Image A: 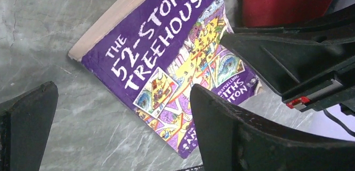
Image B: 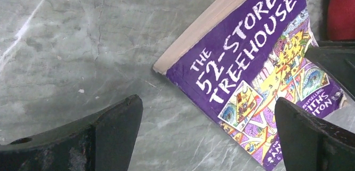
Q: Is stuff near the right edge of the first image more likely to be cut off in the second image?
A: Yes.
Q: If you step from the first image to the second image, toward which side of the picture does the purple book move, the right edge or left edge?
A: Right edge.
